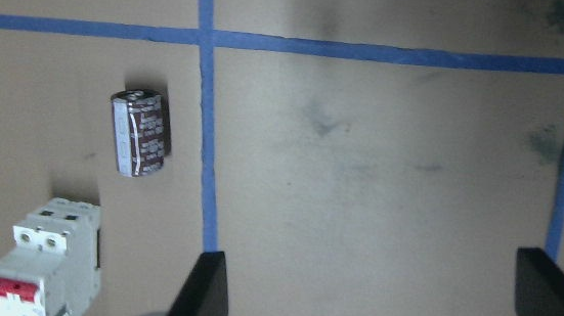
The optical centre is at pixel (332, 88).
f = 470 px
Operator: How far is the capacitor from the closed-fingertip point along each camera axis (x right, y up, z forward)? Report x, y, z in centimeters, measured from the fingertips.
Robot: (-13.3, 4.4, 13.4)
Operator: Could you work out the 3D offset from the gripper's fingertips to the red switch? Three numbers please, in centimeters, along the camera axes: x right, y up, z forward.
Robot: (-19.8, -6.5, 12.6)
